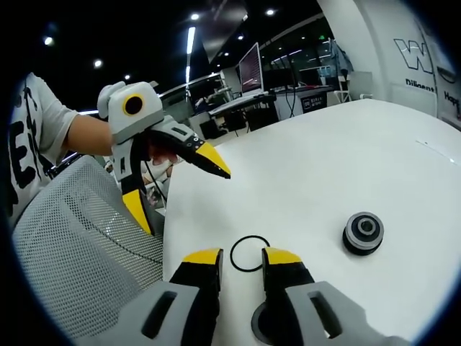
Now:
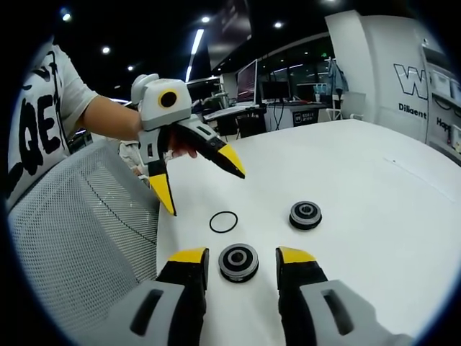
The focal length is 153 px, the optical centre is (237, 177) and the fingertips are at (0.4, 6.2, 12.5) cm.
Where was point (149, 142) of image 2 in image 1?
[122, 156]
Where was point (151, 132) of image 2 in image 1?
[124, 145]
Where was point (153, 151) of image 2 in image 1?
[126, 165]
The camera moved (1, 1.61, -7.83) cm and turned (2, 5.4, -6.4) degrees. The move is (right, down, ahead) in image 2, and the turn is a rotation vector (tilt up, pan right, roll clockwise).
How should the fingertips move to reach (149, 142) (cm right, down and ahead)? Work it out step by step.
In image 1: (122, 156)
Lens distortion: too large to triangulate
Depth ≈ 17.5 cm
Right of the camera ≈ -11.7 cm
Down from the camera ≈ -4.6 cm
From the fingertips = (right, down, depth) - fingertips = (-11.7, -4.6, 17.5) - (0.4, 6.2, 12.5) = (-12.1, -10.8, 5.0) cm
Would the fingertips close on that exact spot? no
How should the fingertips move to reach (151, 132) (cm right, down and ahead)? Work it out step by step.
In image 1: (124, 145)
Lens distortion: too large to triangulate
Depth ≈ 18.4 cm
Right of the camera ≈ -12.0 cm
Down from the camera ≈ -6.2 cm
From the fingertips = (right, down, depth) - fingertips = (-12.0, -6.2, 18.4) - (0.4, 6.2, 12.5) = (-12.4, -12.4, 5.9) cm
Would the fingertips close on that exact spot? no
